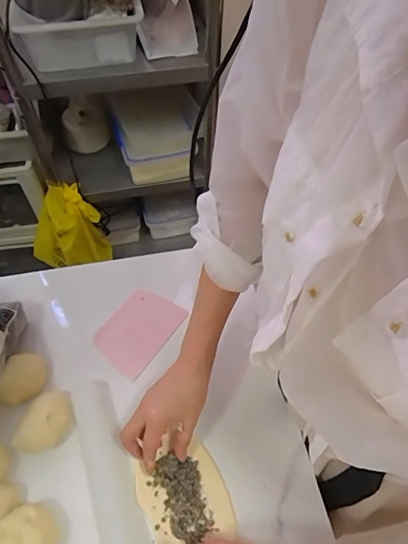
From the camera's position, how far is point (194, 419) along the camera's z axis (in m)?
0.479

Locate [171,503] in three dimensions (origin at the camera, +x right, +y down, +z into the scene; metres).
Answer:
(-0.038, 0.269, 0.479)

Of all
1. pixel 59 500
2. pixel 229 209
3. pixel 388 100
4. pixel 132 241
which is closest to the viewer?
pixel 388 100

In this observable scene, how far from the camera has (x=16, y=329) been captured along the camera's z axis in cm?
56.8

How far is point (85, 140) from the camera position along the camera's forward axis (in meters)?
1.323

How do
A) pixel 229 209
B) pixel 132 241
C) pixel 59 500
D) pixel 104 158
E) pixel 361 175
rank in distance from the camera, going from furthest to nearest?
pixel 132 241 → pixel 104 158 → pixel 59 500 → pixel 229 209 → pixel 361 175

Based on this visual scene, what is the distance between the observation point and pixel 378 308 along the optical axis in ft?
0.754

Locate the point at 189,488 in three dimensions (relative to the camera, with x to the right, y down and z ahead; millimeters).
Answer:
(-17, 255, 485)

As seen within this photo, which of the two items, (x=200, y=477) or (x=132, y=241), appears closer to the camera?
(x=200, y=477)

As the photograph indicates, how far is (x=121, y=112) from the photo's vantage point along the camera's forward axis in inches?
44.33

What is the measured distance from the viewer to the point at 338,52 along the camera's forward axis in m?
0.220

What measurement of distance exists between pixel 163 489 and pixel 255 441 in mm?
126

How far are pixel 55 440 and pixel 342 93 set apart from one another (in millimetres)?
487

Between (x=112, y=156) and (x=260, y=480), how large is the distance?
3.829 feet

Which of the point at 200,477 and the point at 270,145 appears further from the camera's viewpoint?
the point at 200,477

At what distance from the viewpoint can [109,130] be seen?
4.500 ft

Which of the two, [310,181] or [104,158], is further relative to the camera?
[104,158]

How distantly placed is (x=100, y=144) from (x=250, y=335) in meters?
1.012

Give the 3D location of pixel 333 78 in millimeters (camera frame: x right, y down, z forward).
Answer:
(70, -105, 225)

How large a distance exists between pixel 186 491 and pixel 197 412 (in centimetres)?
9.6

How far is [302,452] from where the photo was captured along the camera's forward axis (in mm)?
520

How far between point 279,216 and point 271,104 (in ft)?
0.289

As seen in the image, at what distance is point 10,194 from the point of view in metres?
1.235
